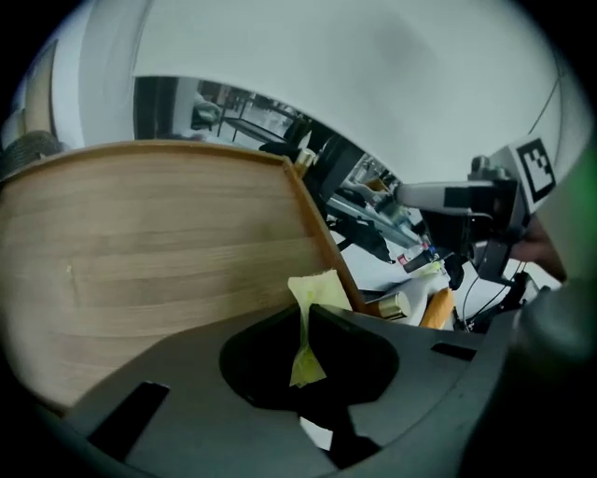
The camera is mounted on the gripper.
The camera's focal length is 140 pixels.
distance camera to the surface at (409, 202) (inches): 4.9
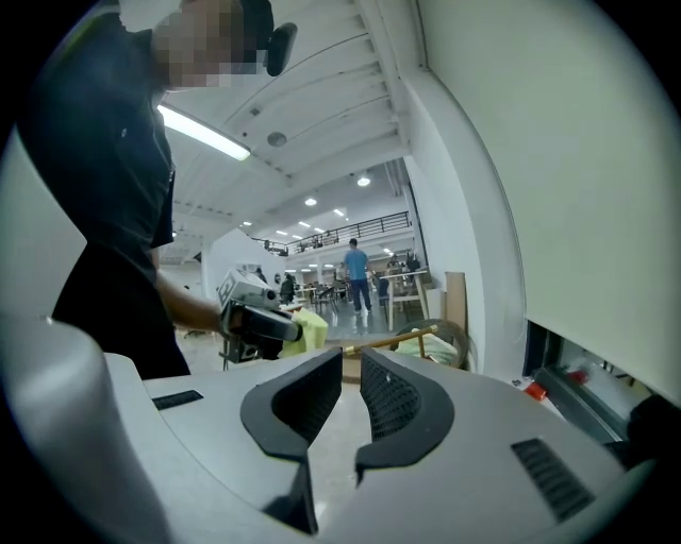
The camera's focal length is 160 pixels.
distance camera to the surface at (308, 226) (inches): 222.4
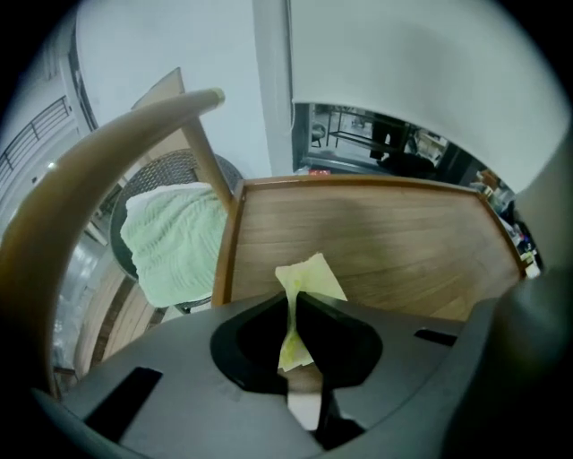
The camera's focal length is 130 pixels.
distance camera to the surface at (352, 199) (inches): 6.9
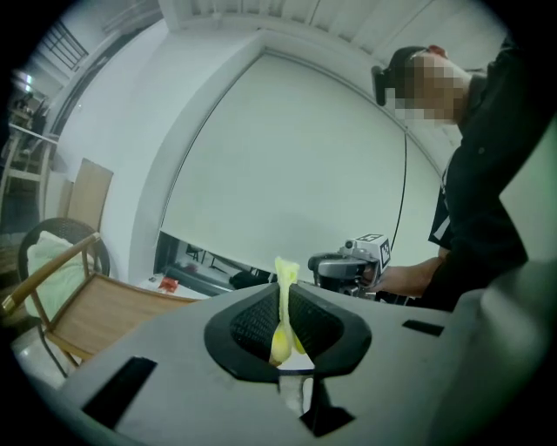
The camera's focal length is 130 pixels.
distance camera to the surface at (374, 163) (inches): 35.6
